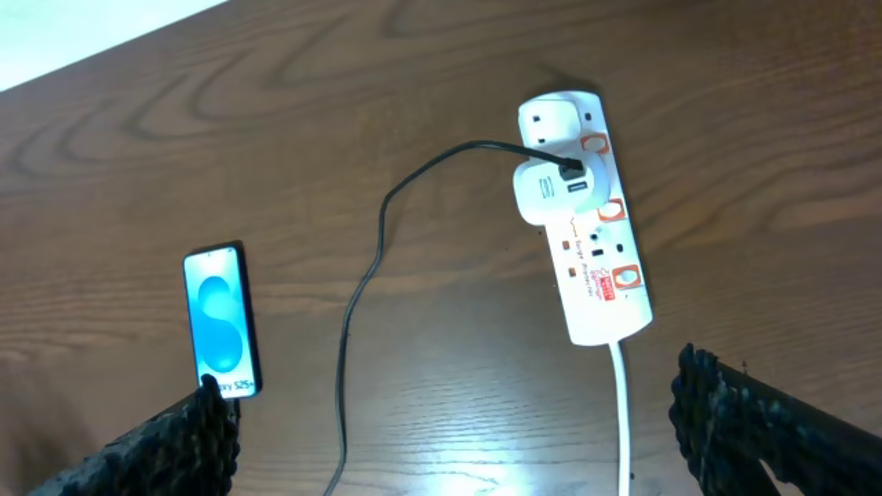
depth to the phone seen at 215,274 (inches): 18.7
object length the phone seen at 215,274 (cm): 16.0
